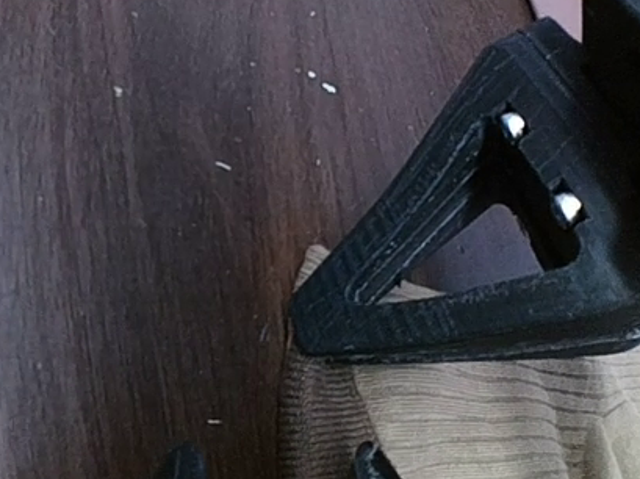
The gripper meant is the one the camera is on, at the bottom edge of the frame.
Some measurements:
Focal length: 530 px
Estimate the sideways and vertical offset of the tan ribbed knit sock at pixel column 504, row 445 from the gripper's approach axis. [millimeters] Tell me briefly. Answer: It's 72 millimeters to the right and 43 millimeters down.
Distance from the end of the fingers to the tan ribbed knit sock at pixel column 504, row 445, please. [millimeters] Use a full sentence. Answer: The gap from the gripper tips to the tan ribbed knit sock at pixel column 504, row 445 is around 90 millimeters.
